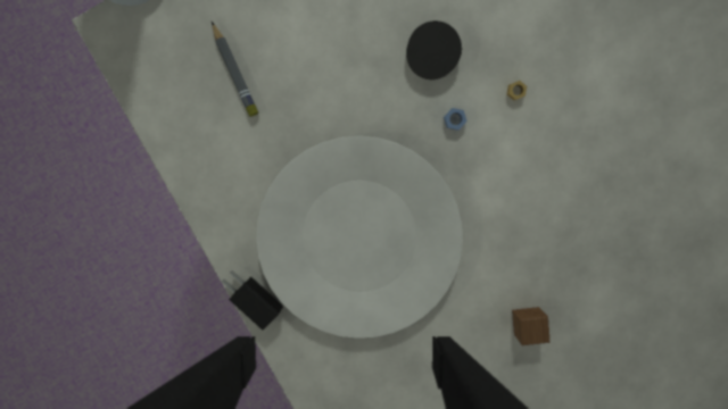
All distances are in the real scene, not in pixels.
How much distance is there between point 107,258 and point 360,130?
3.455 ft

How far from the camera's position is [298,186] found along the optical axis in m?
0.43

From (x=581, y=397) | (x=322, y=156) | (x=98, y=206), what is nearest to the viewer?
(x=322, y=156)

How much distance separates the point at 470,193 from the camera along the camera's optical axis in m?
0.44

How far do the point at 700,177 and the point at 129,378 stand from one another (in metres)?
1.39

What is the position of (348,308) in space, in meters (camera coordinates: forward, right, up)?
(0.445, -0.016, -0.108)

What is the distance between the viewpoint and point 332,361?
18.26 inches

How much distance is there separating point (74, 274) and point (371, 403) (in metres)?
1.09

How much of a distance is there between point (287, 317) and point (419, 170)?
210 mm

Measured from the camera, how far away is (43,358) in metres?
1.23

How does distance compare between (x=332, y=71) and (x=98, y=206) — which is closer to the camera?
(x=332, y=71)

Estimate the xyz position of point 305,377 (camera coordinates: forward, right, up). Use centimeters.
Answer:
(46.7, -6.4, -18.9)

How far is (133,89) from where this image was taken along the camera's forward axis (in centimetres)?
43.2

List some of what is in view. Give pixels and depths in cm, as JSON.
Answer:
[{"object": "block", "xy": [530, 326], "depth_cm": 42.3}, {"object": "nut", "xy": [460, 114], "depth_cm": 41.7}, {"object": "cap", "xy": [433, 50], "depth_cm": 40.3}, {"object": "plug", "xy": [254, 301], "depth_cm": 43.0}, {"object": "plate", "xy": [360, 236], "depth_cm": 44.1}, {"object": "pencil", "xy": [234, 72], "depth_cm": 41.7}]

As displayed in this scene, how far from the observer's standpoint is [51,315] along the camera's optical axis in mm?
1208

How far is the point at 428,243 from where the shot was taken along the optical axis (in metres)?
0.43

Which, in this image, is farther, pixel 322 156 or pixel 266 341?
pixel 266 341

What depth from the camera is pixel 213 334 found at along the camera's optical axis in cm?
120.2
